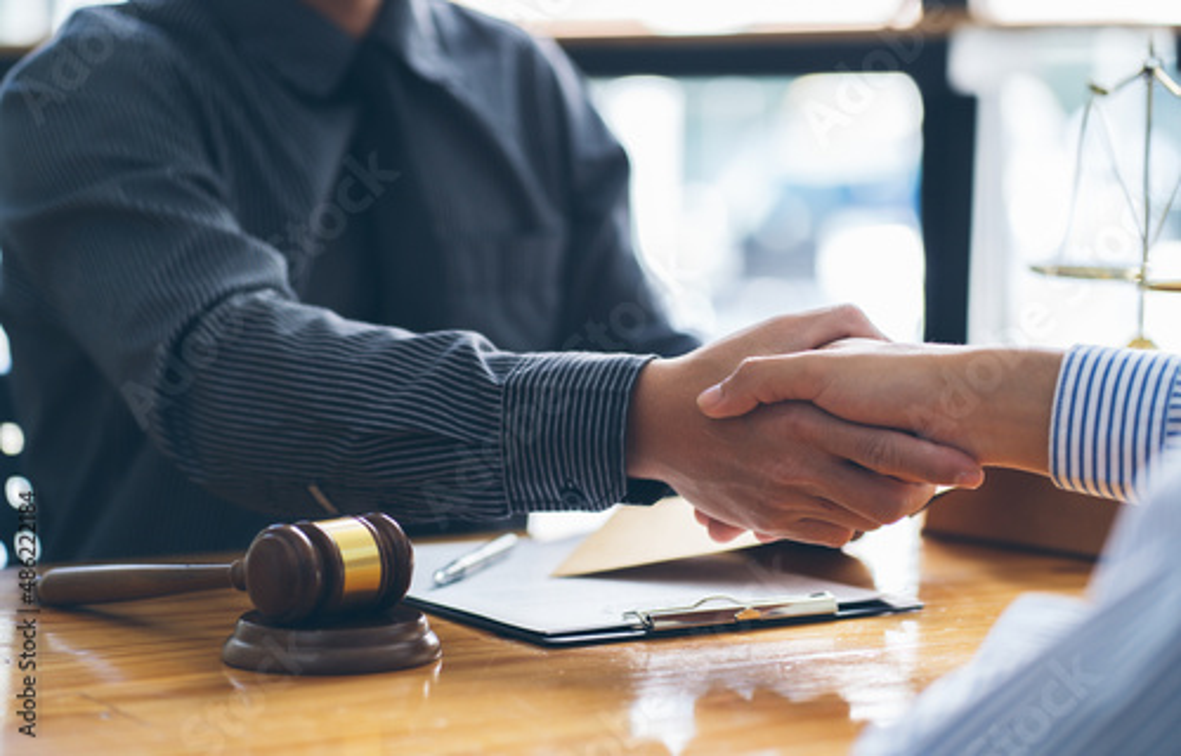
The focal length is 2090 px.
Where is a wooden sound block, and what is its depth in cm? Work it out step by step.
Position in the image: (334, 643)
Endpoints: (223, 648), (438, 639)
Span in the image = √((438 − 223)² + (648 − 639)²) = 215 px
Actual span ≈ 10.1 cm
Depth = focal length × actual span / span in the image = 2090 × 10.1 / 215 = 98.2 cm
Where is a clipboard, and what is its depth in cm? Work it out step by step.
Position in the image: (638, 596)
Endpoints: (407, 596), (917, 605)
Span in the image = √((917 − 407)² + (605 − 596)²) = 510 px
Actual span ≈ 26.7 cm
Depth = focal length × actual span / span in the image = 2090 × 26.7 / 510 = 109.4 cm
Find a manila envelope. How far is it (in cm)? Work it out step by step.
Position in the image: (646, 539)
Endpoints: (553, 572), (752, 535)
Span in the image = √((752 − 553)² + (572 − 535)²) = 202 px
Actual span ≈ 11.5 cm
Depth = focal length × actual span / span in the image = 2090 × 11.5 / 202 = 119.0 cm
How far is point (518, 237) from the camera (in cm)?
163.5
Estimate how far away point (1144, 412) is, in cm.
102.8
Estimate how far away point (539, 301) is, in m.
1.654
